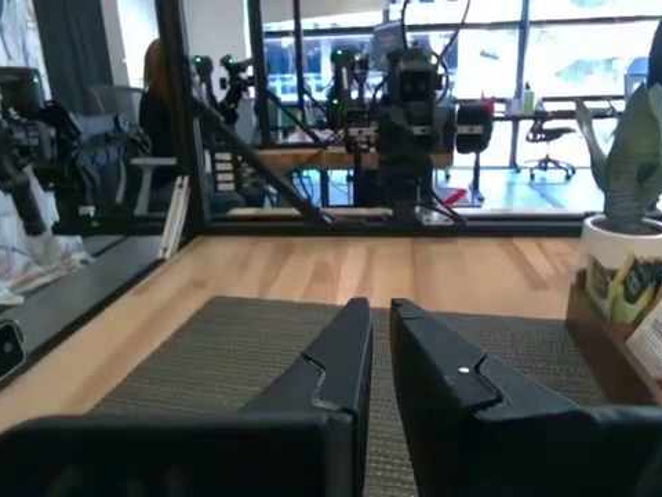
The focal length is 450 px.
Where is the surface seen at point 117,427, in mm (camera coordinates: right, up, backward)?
(-16, -14, -35)

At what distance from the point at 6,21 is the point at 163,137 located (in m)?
2.366

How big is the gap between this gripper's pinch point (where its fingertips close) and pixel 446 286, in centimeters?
47.4

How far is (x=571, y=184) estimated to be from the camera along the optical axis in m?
4.393

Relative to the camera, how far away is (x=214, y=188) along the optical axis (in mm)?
812

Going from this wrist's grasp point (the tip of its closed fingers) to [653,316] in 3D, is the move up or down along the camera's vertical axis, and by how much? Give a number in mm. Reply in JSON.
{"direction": "down", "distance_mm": 37}

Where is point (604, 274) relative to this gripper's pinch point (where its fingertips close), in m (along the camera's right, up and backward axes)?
(0.245, -0.006, -0.304)

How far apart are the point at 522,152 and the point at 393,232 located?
4.653 meters

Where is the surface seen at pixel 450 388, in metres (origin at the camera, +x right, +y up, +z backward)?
(0.018, -0.021, -0.067)

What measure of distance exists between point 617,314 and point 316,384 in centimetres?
41.0

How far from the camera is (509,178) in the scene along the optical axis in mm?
4775

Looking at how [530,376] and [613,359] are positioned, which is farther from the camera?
[530,376]

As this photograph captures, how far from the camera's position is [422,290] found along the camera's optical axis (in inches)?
21.96

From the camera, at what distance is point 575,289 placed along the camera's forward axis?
0.435 meters

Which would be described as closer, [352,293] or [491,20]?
[352,293]

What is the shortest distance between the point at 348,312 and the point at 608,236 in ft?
1.721

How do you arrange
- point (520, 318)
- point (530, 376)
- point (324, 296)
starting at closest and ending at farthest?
point (530, 376)
point (520, 318)
point (324, 296)

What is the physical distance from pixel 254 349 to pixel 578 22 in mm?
4727

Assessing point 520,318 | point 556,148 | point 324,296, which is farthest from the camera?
point 556,148

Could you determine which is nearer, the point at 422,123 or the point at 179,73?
the point at 422,123

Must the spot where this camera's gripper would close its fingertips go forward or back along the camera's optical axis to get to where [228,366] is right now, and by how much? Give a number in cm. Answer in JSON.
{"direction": "forward", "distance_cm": 31.1}

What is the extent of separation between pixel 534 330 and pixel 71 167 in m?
0.754

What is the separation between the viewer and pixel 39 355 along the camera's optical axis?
0.447 metres

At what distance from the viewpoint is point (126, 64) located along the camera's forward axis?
3410 millimetres

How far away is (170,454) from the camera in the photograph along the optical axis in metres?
0.034

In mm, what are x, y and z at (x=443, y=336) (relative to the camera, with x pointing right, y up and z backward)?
(21, -16, -83)

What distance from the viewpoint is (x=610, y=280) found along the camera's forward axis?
1.329ft
